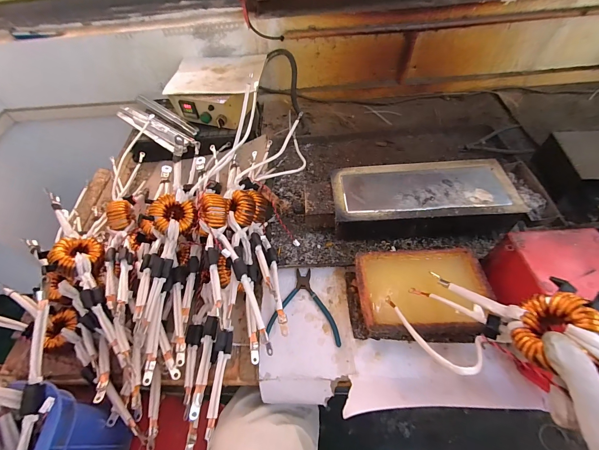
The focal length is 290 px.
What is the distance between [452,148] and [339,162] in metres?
0.29

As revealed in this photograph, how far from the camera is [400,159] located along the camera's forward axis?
0.73m

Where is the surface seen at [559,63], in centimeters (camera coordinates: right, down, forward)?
(79.6, -49.6, 89.0)

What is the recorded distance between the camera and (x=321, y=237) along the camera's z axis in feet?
1.99

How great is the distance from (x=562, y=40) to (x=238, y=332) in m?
1.16

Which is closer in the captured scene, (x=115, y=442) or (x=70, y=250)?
(x=115, y=442)

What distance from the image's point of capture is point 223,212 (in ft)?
1.72

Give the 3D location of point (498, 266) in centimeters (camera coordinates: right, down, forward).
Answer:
(32.1, 6.6, 47.9)

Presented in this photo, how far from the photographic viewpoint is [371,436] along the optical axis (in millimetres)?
1076

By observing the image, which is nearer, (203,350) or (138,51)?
(203,350)

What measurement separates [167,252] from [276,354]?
0.826 feet

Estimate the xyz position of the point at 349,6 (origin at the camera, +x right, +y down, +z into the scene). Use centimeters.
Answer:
(14.0, -61.1, 78.5)

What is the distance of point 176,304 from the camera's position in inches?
18.83

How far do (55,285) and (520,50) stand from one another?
4.298ft

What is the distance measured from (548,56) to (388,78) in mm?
478

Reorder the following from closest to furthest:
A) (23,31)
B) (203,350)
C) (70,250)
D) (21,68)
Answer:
(203,350)
(70,250)
(23,31)
(21,68)

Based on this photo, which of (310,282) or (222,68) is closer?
(310,282)

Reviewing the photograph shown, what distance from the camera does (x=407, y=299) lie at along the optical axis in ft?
1.55

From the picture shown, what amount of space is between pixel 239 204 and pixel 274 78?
0.56 meters

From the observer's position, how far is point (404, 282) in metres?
0.48

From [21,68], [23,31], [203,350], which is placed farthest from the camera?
[21,68]

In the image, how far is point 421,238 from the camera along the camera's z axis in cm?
59.7

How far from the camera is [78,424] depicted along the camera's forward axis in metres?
0.40
